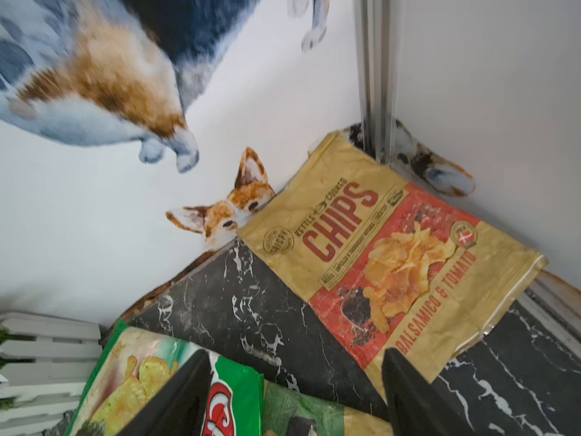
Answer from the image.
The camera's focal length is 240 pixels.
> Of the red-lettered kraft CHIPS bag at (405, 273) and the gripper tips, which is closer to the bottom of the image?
the gripper tips
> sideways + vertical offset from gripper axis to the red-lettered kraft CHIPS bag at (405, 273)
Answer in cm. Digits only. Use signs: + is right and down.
(12.1, 8.5)
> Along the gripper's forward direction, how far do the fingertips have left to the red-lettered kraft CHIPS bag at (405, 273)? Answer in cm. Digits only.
16.0
